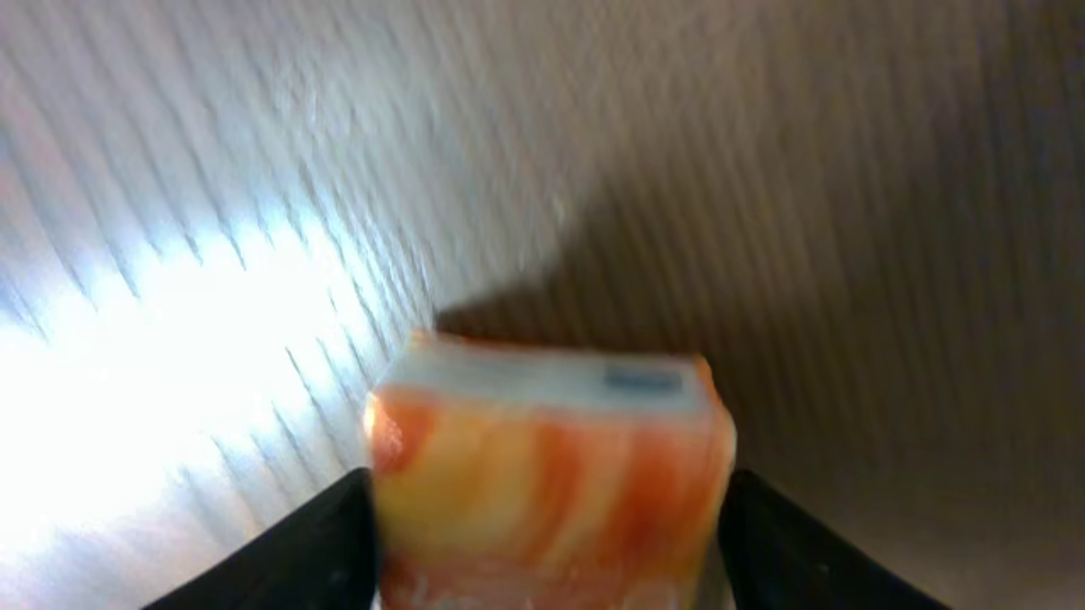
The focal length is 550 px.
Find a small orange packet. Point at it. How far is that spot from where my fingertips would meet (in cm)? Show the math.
Where the fingertips would meet: at (540, 500), depth ≈ 9.5 cm
Small orange packet: at (551, 451), depth ≈ 7.7 cm
Forward = object depth − fingertip depth = 7.7 − 9.5 = -1.8 cm
Right of the fingertips ≈ 0.2 cm
Down from the fingertips ≈ -1.3 cm
Total distance = √(forward² + right² + down²) = √((-1.8)² + 0.2² + (-1.3)²) = 2.2 cm
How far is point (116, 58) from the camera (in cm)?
9.0
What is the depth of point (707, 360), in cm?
9.8
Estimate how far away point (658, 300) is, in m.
0.096
